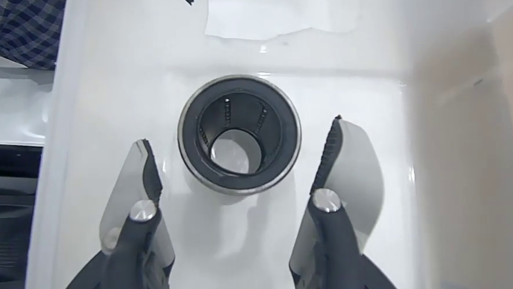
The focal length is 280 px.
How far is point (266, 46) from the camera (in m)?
0.167
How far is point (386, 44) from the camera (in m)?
0.161
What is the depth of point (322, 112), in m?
0.191
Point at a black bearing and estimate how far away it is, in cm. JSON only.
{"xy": [237, 183], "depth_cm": 11.1}
